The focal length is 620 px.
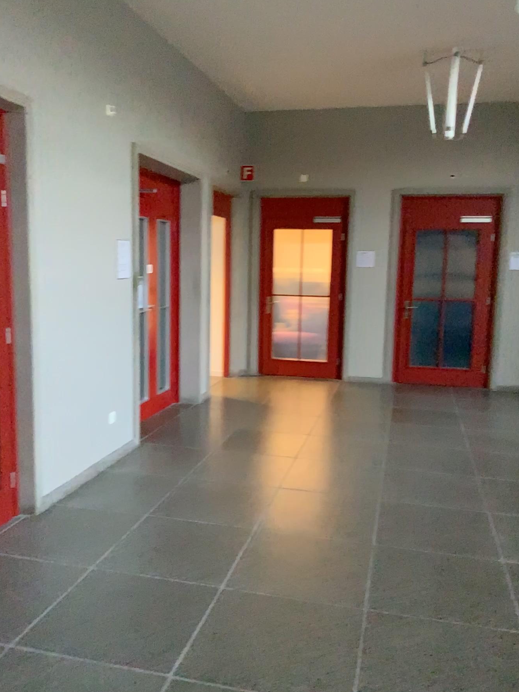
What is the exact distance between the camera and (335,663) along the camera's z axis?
2508mm

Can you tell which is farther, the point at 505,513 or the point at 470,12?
the point at 470,12

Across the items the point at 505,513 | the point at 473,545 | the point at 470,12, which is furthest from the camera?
the point at 470,12

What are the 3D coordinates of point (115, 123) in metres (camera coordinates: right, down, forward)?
(-1.08, -1.67, 4.66)

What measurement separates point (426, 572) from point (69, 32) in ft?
12.7

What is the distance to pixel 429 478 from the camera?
4583 mm

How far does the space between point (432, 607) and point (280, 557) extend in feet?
2.70

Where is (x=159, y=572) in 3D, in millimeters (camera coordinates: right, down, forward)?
(-500, 1135, 3156)

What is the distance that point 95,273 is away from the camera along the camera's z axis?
15.0ft

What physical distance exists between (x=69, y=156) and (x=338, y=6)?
2.29m

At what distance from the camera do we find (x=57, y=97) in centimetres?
386

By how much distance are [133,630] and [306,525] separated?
4.47 ft

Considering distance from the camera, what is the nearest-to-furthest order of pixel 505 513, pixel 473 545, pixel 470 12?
1. pixel 473 545
2. pixel 505 513
3. pixel 470 12

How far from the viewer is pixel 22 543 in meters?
3.43

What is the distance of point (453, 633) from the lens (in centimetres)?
271

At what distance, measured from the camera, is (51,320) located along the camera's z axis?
157 inches

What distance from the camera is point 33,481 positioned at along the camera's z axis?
3.83 metres

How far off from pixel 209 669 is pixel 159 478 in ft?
6.96

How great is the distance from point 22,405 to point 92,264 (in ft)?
4.05

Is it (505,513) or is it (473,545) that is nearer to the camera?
(473,545)

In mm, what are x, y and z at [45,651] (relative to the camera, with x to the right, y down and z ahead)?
(-854, 1219, 2522)

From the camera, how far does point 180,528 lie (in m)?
3.67
